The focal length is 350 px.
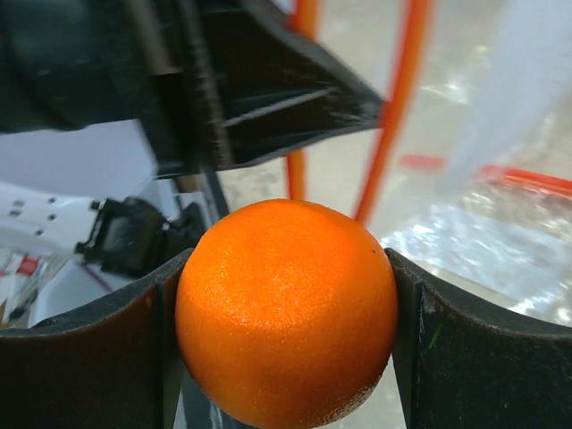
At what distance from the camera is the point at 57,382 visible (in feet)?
0.193

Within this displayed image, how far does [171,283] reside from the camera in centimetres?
10.9

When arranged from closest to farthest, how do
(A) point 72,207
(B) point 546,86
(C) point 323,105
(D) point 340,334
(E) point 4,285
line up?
1. (D) point 340,334
2. (C) point 323,105
3. (B) point 546,86
4. (A) point 72,207
5. (E) point 4,285

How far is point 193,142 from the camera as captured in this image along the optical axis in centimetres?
14.0

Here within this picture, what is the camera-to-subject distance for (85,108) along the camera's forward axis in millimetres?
127

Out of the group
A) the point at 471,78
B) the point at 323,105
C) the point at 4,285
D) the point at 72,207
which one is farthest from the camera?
the point at 4,285

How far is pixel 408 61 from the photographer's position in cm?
14.4

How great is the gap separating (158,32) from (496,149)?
0.284m

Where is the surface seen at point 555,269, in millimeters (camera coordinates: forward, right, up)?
(239, 182, -35)

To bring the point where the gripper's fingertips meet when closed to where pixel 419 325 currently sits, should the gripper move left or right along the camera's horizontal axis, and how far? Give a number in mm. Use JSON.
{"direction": "right", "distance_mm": 37}

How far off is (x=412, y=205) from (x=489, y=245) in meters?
0.075

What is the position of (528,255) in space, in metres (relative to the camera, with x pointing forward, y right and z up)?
(0.252, 0.172, -0.026)

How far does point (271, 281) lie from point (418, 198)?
0.257 meters

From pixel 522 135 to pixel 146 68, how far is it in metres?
0.293

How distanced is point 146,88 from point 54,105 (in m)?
0.040

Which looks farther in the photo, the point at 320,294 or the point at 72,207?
the point at 72,207

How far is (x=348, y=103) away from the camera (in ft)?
0.513

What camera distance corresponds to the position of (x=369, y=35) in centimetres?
44.0

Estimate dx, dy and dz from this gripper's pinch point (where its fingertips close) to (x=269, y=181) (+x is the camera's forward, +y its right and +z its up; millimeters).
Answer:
(313, -28, 65)

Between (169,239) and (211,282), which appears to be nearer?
(211,282)

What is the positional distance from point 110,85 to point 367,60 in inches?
14.71

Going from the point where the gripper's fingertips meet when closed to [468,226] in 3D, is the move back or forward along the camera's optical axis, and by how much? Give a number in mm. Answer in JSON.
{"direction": "forward", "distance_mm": 136}

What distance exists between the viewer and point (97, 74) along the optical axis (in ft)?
0.385

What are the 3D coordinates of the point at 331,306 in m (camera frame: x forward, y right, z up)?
(0.094, 0.011, -0.023)

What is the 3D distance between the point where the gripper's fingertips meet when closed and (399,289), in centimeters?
5.0

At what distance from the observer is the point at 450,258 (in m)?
0.285

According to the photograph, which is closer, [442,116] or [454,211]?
[454,211]
